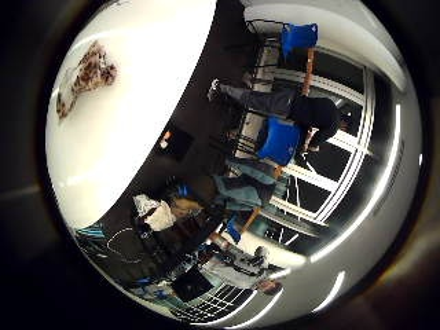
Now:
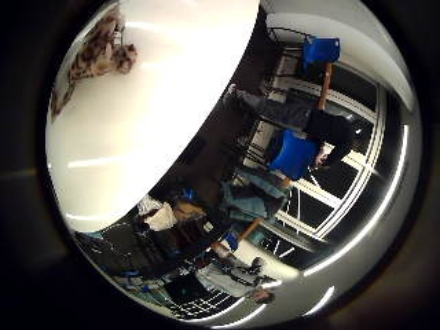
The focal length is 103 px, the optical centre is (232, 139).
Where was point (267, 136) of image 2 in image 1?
[256, 127]
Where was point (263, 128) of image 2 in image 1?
[251, 120]
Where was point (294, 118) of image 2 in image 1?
[278, 106]
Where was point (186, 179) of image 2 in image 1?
[179, 176]
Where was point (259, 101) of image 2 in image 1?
[242, 93]
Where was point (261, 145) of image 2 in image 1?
[251, 136]
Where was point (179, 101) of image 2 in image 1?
[150, 97]
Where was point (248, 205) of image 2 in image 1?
[241, 195]
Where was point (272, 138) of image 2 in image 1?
[261, 128]
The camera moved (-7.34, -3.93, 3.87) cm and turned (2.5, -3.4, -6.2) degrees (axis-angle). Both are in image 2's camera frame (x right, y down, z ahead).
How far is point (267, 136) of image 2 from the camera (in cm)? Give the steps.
Match in image 1: (256, 127)
Lens distortion: small
Without the rotation = (256, 127) rotated by (-2.5, 3.4, 6.2) degrees = (263, 134)
Parallax in x = 263 - 267 = -4 px, too small to triangulate
Estimated depth ≈ 233.7 cm
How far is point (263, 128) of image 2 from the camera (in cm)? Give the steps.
Match in image 1: (251, 120)
Lens distortion: small
Without the rotation = (251, 120) rotated by (-2.5, 3.4, 6.2) degrees = (259, 127)
Parallax in x = 259 - 263 = -4 px, too small to triangulate
Estimated depth ≈ 232.4 cm
